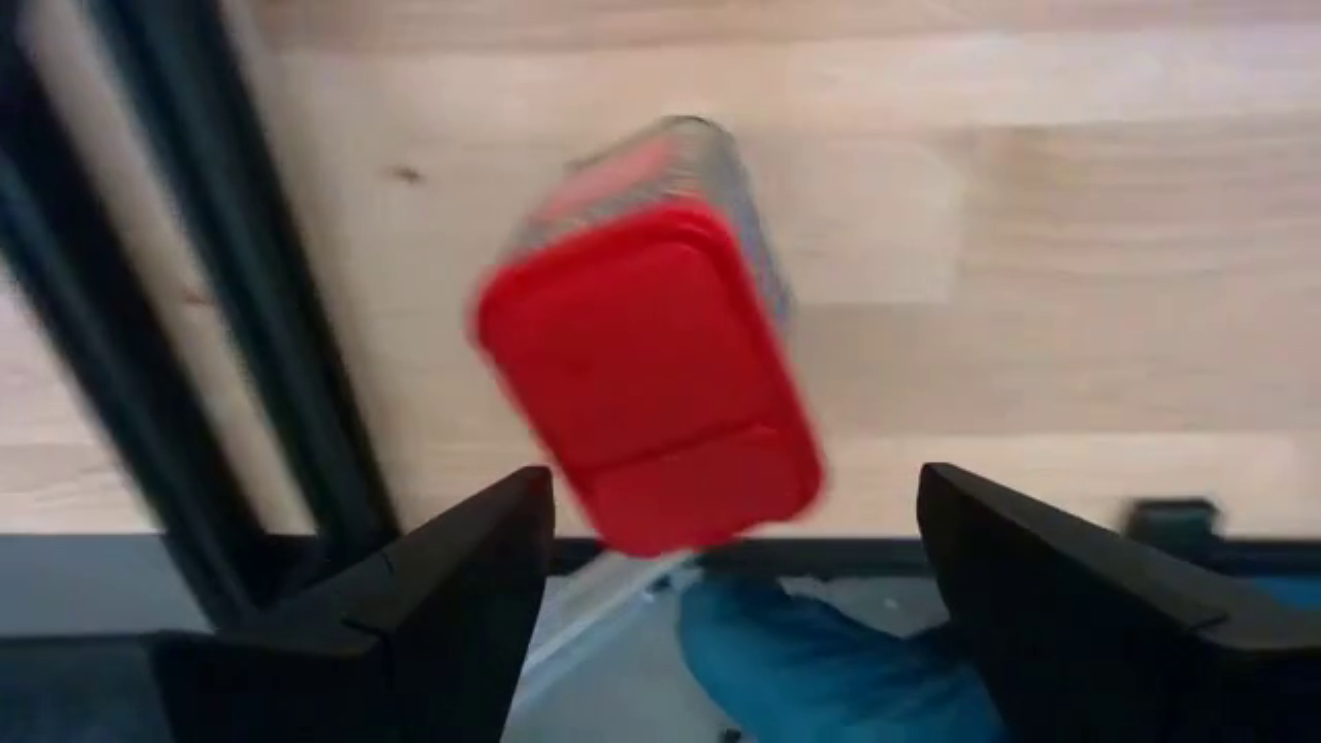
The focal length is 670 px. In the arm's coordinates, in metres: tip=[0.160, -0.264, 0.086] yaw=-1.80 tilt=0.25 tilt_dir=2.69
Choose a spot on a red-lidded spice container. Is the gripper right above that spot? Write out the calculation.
Red-lidded spice container: pixel (649, 372)
Going straight down, the gripper lands at: (726, 442)
Gap right in the image: about -0.014 m
Gap up in the image: about 0.015 m
Image right, in the arm's axes = (cos(yaw), sin(yaw)) = (cos(-1.80), sin(-1.80)) = (-0.227, -0.974)
Image up, in the arm's axes = (-sin(yaw), cos(yaw)) = (0.974, -0.227)
Move = gap right * image right + gap up * image up = -0.014 * (-0.227, -0.974) + 0.015 * (0.974, -0.227) = (0.018, 0.010) m
New position = tip + move = (0.160, -0.264) + (0.018, 0.010) = (0.178, -0.254) m
Distance to move = sqrt(0.018^2 + 0.010^2) = 0.021 m
Lined up (within 0.02 m)? 0.021 >= 0.02, so no
